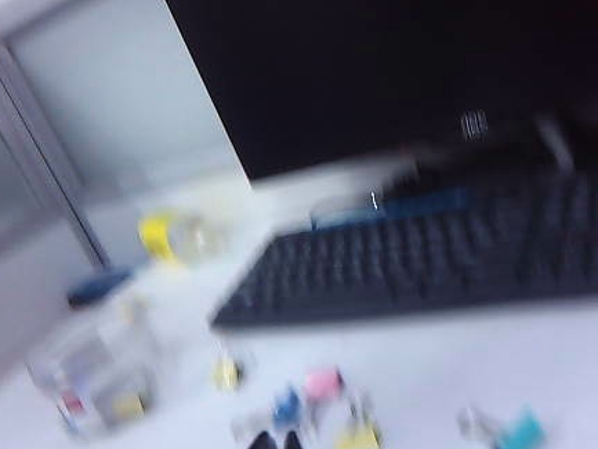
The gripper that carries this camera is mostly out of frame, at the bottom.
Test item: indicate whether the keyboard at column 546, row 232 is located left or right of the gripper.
right
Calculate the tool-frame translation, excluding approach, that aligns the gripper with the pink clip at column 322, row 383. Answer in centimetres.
0.9 centimetres left, 25.1 centimetres down
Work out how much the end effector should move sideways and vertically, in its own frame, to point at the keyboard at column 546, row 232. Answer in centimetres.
15.0 centimetres right, 17.9 centimetres down
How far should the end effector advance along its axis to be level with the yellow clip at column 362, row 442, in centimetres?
17.6 centimetres
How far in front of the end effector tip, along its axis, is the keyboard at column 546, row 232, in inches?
12.4 inches
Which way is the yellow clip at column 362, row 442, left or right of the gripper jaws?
right
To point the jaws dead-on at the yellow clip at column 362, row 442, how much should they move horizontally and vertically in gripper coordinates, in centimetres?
1.8 centimetres right, 23.3 centimetres down
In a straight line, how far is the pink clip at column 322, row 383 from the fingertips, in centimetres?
34.4 centimetres
